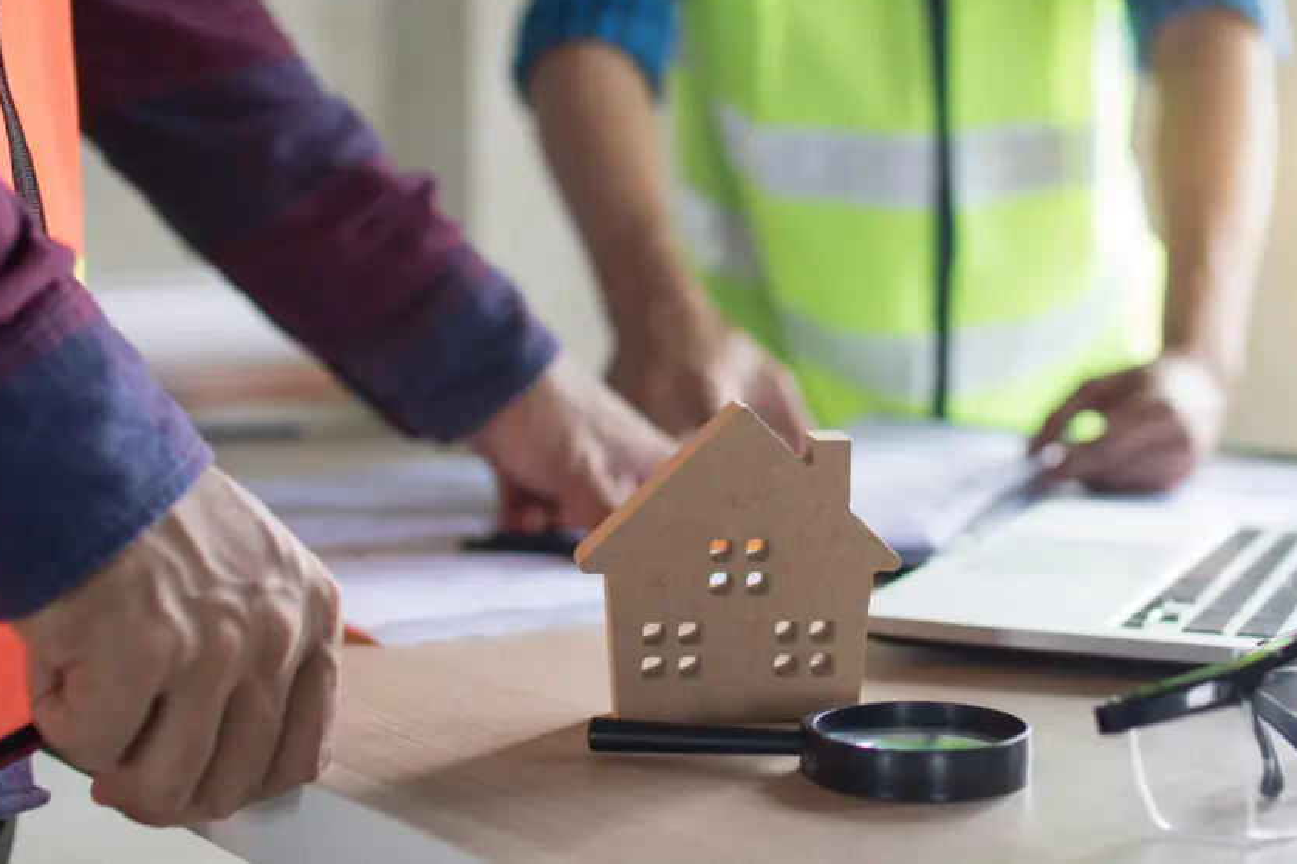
What depth would a depth sensor at the camera report for the laptop keyboard?
(1) 241 cm (2) 129 cm (3) 69 cm (4) 37 cm
=> (2) 129 cm
What's the as-the-crow-flies distance from the magnifying glass at column 862, row 747 to the eyeglasses at column 1290, row 726?
(1) 84 cm (2) 28 cm (3) 48 cm (4) 16 cm
=> (4) 16 cm
Give the depth of the point at column 1223, row 682 relative to the camera.
(1) 56 cm (2) 17 cm (3) 31 cm (4) 99 cm
=> (4) 99 cm
Of the point at column 547, row 485 and the point at column 107, row 528, is the latter farther from the camera?
(1) Yes (2) No
=> (2) No
Work out how far the point at column 349, row 234 is from the laptop keyboard at column 1291, row 584.
(1) 146 cm (2) 241 cm (3) 53 cm (4) 88 cm
=> (3) 53 cm
Please give distance of the point at column 547, row 485 from the point at column 1223, row 682.
(1) 64 cm (2) 257 cm (3) 129 cm
=> (1) 64 cm
